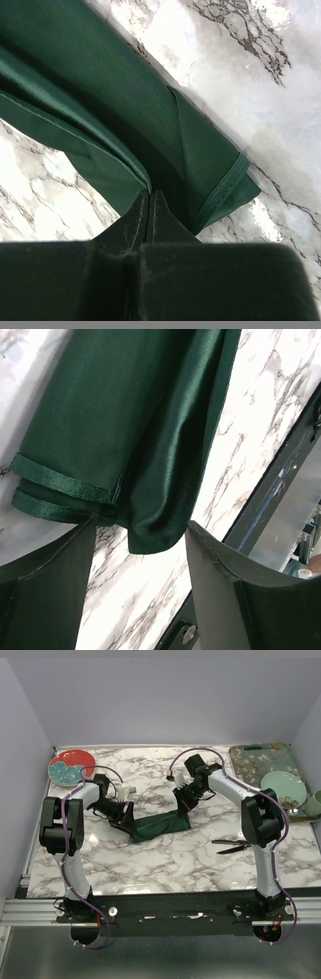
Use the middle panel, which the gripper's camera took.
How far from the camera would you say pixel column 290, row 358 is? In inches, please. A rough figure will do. ~12 in.
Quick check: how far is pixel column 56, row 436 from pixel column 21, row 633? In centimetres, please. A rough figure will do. ~8 cm.
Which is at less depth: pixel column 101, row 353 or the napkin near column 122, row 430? Pixel column 101, row 353.
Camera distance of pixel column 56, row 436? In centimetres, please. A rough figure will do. ~12 cm.
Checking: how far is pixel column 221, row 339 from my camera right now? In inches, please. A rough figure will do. ~5 in.
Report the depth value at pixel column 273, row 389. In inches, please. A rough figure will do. ~12 in.
